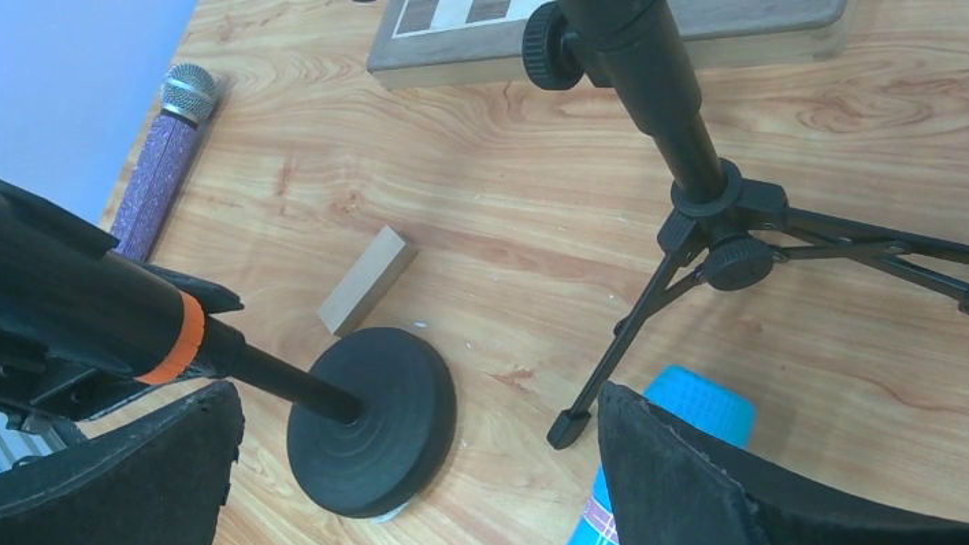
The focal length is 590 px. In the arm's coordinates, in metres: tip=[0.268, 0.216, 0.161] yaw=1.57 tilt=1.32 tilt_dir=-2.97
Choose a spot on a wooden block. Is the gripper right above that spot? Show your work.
Wooden block: pixel (388, 256)
Going straight down, the gripper lands at: (613, 468)
Gap right in the picture: about -0.121 m
Gap up in the picture: about 0.138 m
Picture right, in the arm's axes = (cos(yaw), sin(yaw)) = (cos(1.57), sin(1.57)) = (0.001, 1.000)
Picture up, in the arm's axes = (-sin(yaw), cos(yaw)) = (-1.000, 0.001)
Move = gap right * picture right + gap up * picture up = -0.121 * (0.001, 1.000) + 0.138 * (-1.000, 0.001) = (-0.138, -0.121) m
Target = tip + move = (0.268, 0.216) + (-0.138, -0.121) = (0.130, 0.095) m
Distance to move = sqrt((-0.138)^2 + (-0.121)^2) = 0.184 m
Lined up (within 0.02 m)? 0.184 >= 0.02, so no
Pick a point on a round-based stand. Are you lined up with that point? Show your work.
Round-based stand: pixel (363, 464)
Going straight down, the gripper lands at: (613, 468)
Gap right in the picture: about -0.131 m
Gap up in the picture: about 0.011 m
Picture right, in the arm's axes = (cos(yaw), sin(yaw)) = (cos(1.57), sin(1.57)) = (0.001, 1.000)
Picture up, in the arm's axes = (-sin(yaw), cos(yaw)) = (-1.000, 0.001)
Move = gap right * picture right + gap up * picture up = -0.131 * (0.001, 1.000) + 0.011 * (-1.000, 0.001) = (-0.011, -0.131) m
Target = tip + move = (0.268, 0.216) + (-0.011, -0.131) = (0.257, 0.085) m
Distance to move = sqrt((-0.011)^2 + (-0.131)^2) = 0.131 m
Lined up (within 0.02 m)? 0.131 >= 0.02, so no
